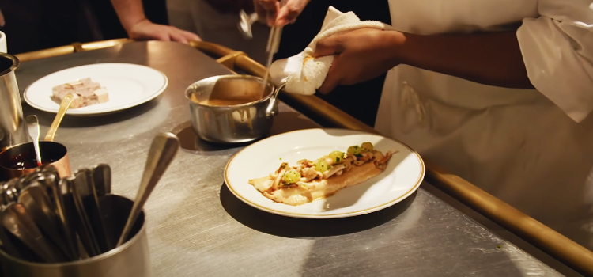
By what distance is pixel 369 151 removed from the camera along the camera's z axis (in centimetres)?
102

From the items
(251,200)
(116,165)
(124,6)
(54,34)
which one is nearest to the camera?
(251,200)

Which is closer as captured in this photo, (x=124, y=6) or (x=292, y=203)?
(x=292, y=203)

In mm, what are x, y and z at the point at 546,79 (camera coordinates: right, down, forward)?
(502, -118, 1003)

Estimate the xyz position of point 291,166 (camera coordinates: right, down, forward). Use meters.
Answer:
(-0.01, 0.06, 1.03)

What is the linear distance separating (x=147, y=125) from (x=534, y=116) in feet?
3.10

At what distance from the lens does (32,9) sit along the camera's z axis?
2.46 metres

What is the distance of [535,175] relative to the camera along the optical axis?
4.00 feet

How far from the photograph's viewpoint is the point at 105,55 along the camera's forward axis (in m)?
1.73

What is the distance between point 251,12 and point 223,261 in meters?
1.64

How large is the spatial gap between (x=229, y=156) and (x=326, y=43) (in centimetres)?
34

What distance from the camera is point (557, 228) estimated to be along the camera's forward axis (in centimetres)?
118

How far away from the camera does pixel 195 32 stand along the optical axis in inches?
107

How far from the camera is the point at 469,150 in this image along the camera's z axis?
1303 millimetres

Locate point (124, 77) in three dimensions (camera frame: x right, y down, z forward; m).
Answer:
(-0.52, -0.18, 1.50)

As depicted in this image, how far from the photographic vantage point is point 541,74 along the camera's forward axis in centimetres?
100

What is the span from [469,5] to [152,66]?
1.00 meters

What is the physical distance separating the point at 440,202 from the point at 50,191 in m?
0.66

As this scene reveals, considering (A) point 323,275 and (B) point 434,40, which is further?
(B) point 434,40

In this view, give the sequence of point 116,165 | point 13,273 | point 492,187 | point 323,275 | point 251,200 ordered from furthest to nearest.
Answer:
point 492,187 → point 116,165 → point 251,200 → point 323,275 → point 13,273

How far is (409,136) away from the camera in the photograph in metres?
1.43

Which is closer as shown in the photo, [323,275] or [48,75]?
[323,275]

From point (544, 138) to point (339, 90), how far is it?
101 cm
